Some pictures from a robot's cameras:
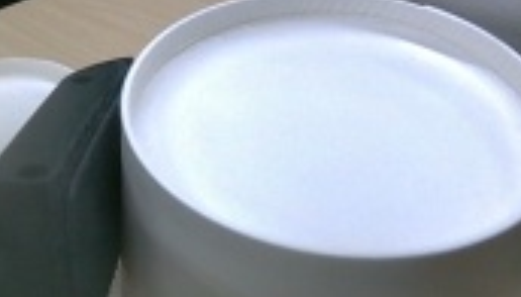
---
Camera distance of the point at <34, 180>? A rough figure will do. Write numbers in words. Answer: Seven centimetres.
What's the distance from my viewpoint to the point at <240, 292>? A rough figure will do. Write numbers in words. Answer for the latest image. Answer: Seven centimetres.
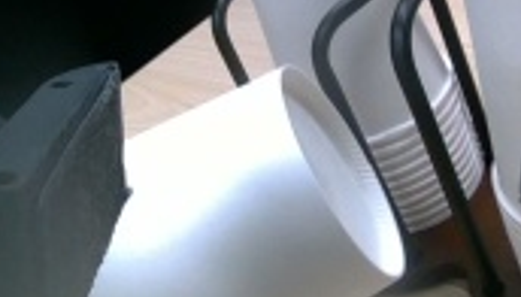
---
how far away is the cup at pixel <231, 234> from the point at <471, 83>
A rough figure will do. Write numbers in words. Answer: Eighteen centimetres.
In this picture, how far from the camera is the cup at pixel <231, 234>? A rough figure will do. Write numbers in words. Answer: Thirteen centimetres.
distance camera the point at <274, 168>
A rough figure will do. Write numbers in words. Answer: Thirteen centimetres.
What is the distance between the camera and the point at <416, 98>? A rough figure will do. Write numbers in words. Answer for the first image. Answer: Nine centimetres.
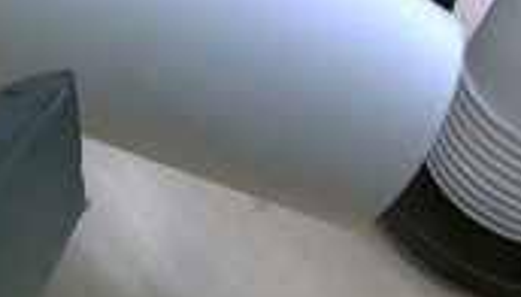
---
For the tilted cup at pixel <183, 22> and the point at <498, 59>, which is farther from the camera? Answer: The point at <498, 59>.
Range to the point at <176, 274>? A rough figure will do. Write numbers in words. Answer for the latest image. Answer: Twenty-two centimetres.
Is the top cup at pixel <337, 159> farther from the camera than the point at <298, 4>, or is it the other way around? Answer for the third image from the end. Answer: The point at <298, 4>.
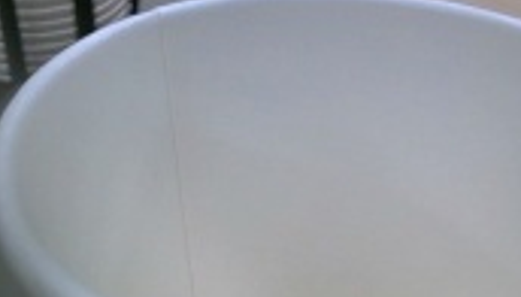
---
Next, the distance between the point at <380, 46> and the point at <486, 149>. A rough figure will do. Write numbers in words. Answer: Two centimetres.
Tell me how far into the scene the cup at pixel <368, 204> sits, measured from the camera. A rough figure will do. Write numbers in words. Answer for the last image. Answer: Ten centimetres.
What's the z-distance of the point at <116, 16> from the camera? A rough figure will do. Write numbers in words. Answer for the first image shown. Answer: Fifty-four centimetres.
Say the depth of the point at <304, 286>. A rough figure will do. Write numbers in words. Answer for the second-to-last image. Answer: Twenty-two centimetres.
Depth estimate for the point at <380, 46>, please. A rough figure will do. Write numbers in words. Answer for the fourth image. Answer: Nine centimetres.
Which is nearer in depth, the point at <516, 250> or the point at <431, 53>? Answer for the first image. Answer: The point at <516, 250>.
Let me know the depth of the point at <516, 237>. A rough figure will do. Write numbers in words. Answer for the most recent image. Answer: Nine centimetres.
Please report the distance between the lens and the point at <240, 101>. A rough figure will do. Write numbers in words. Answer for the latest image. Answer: Ten centimetres.
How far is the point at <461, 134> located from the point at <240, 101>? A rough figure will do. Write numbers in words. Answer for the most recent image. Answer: Three centimetres.
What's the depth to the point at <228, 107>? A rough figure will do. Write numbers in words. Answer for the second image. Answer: Fourteen centimetres.
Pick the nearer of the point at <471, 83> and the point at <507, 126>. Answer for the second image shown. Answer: The point at <507, 126>.
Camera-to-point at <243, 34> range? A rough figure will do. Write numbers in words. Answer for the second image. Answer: Fifty-eight centimetres.
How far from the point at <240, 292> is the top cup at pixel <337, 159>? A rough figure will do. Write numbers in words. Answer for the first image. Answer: Two centimetres.
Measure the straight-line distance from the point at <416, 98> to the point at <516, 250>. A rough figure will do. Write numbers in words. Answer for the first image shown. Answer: Three centimetres.
